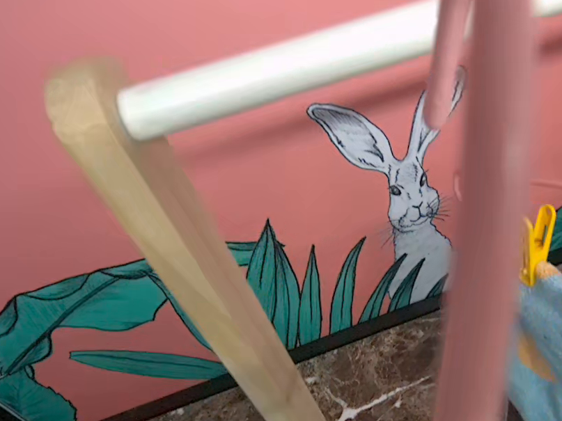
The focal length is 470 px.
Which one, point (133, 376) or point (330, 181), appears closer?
point (330, 181)

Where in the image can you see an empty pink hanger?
(479,244)

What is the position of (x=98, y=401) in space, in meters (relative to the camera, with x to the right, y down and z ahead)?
(-0.216, 0.226, 0.667)

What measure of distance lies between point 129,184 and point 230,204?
0.386 m

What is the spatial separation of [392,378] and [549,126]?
0.335 meters

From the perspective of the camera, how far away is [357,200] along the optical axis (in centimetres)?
52.6

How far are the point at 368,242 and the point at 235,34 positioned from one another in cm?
26.3

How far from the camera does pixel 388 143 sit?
488 mm

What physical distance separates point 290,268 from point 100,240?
19.2 cm

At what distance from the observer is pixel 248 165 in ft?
1.621

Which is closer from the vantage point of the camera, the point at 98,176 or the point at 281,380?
the point at 98,176

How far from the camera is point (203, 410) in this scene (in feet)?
2.008

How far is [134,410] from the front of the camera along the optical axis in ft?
2.221

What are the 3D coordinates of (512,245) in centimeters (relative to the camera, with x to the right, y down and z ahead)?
(2.5, 0.4, 4.7)

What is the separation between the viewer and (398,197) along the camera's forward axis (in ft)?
1.730

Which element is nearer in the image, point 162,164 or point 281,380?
point 162,164

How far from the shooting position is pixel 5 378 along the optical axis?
2.062 feet

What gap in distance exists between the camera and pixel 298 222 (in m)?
0.536
